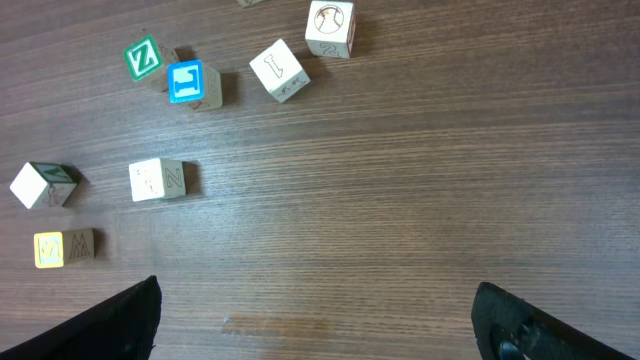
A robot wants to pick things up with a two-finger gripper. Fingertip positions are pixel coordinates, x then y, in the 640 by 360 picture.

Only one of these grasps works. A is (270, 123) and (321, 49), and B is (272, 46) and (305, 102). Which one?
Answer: B

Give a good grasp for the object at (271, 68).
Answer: [[264, 45], [305, 109]]

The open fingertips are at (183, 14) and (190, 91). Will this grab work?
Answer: No

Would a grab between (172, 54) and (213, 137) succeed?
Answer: No

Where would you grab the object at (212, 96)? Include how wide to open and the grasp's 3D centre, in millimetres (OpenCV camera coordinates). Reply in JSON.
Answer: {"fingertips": [[178, 118], [228, 62]], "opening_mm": 63, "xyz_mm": [-95, -74, 270]}

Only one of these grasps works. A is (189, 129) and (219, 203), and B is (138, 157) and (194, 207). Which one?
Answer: B

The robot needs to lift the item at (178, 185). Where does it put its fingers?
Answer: [[154, 144], [176, 219]]

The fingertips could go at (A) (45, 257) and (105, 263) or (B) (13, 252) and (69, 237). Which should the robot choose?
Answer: A

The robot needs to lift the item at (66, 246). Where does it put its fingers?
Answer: [[62, 216], [71, 276]]

